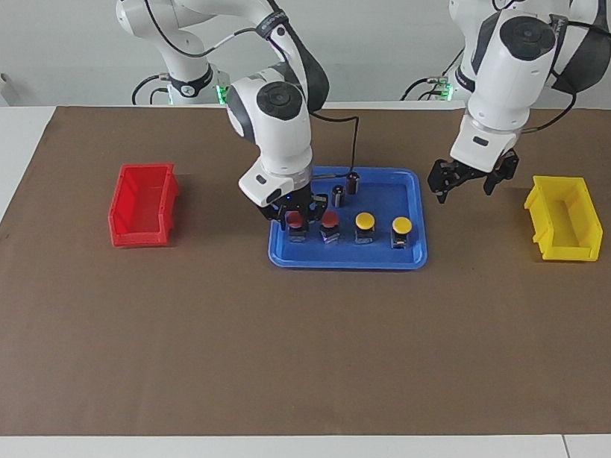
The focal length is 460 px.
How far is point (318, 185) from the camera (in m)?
1.09
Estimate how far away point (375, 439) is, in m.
0.78
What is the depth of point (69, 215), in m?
1.03
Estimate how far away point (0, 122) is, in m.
1.18
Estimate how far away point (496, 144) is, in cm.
65.4
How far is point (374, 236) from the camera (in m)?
1.00
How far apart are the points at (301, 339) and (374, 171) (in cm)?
43.0
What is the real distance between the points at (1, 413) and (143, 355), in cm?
24.4
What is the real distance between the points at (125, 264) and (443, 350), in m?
0.67
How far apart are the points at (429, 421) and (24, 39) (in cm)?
191.8
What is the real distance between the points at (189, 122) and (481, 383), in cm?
91.9
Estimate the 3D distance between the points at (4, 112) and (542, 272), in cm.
138.5
